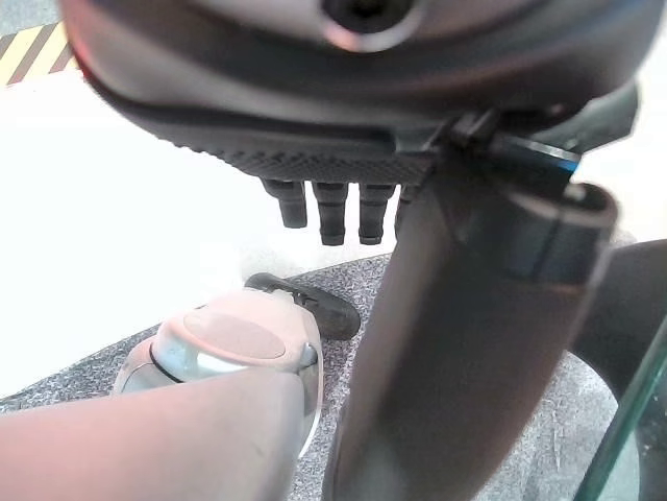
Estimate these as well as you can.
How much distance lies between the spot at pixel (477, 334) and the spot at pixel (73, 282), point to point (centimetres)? Approx. 66cm
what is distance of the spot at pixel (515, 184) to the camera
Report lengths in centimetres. Approx. 6cm
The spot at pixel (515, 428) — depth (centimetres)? Approx. 8cm
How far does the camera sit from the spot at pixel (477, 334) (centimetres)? Approx. 7cm
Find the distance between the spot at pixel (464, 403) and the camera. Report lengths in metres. Approx. 0.07m
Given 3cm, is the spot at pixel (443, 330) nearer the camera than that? Nope
